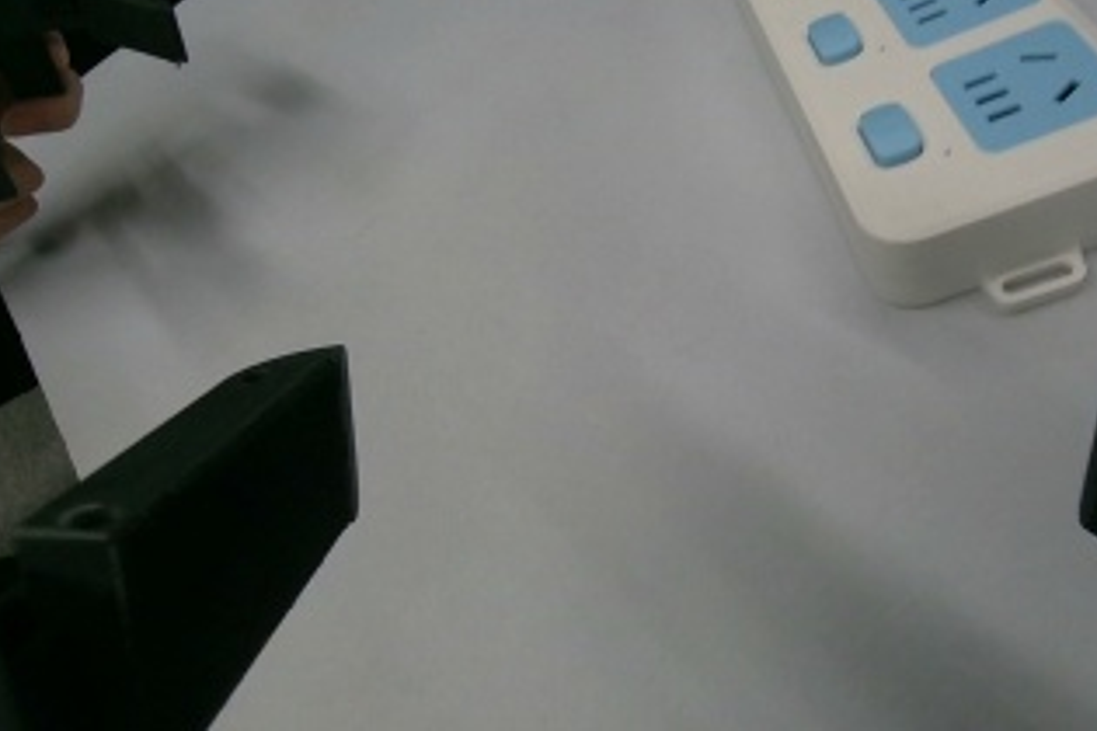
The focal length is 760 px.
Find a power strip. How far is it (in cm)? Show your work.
Position in the image: (987, 123)
Endpoints: (810, 141), (1087, 18)
Size in the image = √((1087 - 810)² + (141 - 18)²) = 303 px
Physical size ≈ 7.2 cm
Depth = focal length × physical size / size in the image = 760 × 7.2 / 303 = 18.1 cm
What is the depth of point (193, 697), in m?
0.064
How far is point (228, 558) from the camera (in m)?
0.069
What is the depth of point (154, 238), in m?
0.345
